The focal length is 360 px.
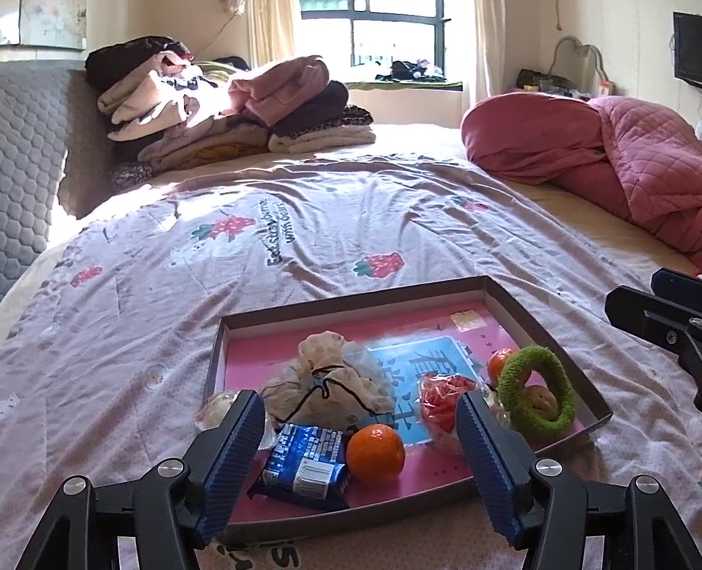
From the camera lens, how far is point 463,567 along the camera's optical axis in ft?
0.519

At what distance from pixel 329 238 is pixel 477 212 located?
277 mm

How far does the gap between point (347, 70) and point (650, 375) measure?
3237 millimetres

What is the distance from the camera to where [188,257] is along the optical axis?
514mm

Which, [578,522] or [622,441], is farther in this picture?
[622,441]

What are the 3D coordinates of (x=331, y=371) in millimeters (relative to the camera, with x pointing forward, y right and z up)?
(254, -14, -63)

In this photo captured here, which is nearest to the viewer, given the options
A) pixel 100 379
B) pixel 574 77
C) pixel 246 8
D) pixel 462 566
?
pixel 462 566

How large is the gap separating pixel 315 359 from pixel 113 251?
0.516m

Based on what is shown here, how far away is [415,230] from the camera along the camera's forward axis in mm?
564

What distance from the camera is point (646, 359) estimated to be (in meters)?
0.282

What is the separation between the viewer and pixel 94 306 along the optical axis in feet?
1.372

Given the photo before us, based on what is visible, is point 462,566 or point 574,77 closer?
point 462,566

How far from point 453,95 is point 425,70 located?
0.387 metres

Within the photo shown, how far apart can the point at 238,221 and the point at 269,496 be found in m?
0.509

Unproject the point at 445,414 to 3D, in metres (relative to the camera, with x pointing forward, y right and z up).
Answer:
(0.216, 0.061, -0.084)

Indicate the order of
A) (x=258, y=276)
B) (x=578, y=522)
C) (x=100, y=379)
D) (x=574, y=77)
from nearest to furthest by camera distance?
(x=578, y=522) → (x=100, y=379) → (x=258, y=276) → (x=574, y=77)

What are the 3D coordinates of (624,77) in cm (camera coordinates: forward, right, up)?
(174.1, 201.8, 160.6)

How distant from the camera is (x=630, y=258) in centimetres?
48.5

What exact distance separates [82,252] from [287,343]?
0.534 meters

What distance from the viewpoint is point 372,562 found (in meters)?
0.169

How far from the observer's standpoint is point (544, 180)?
0.771 metres

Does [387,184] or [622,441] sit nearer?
[622,441]

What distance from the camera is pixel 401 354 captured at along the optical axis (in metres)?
0.334
